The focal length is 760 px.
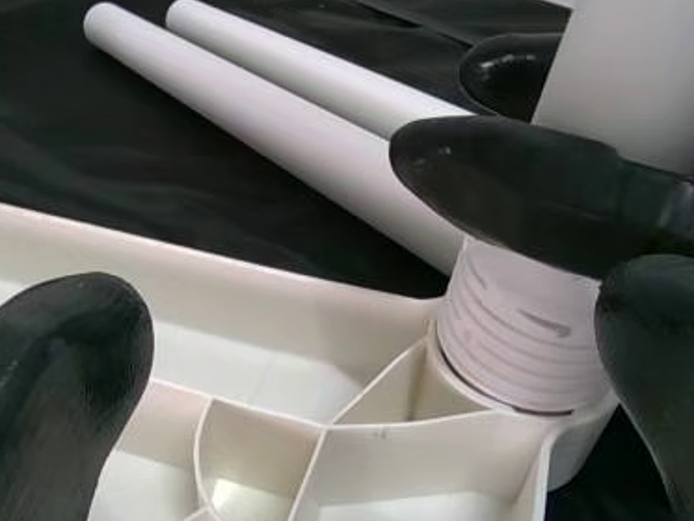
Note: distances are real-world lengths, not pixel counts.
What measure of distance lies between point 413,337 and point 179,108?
0.704 ft

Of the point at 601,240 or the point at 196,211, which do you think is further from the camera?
the point at 196,211

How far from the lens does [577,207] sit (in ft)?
0.504

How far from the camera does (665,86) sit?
0.156 m

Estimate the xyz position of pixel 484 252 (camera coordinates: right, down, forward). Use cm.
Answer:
(3.4, -0.2, 19.4)

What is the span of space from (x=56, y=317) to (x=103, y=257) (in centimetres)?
18.3

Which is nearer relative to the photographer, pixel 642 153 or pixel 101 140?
pixel 642 153

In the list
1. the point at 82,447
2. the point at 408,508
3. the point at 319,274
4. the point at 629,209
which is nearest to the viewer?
the point at 82,447

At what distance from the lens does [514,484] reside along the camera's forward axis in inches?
8.44

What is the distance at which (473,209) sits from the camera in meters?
0.170

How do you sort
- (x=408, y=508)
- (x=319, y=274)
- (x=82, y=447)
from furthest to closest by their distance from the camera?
(x=319, y=274), (x=408, y=508), (x=82, y=447)

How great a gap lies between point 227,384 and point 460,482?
0.255ft

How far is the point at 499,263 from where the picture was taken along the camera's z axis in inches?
7.44

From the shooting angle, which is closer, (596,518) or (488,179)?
(488,179)

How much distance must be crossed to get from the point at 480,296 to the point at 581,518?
7.7 centimetres

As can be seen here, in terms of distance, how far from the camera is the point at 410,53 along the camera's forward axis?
478 mm

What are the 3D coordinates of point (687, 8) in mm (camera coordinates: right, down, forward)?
(66, -49, 149)

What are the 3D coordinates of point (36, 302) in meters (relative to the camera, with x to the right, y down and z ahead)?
(-0.033, 0.004, 0.079)

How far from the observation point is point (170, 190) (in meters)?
0.331

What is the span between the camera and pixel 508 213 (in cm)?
16.3

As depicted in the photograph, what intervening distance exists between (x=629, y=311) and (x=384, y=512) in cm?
13.5

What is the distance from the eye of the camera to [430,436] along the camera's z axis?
0.203 metres

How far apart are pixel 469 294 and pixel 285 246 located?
0.121m
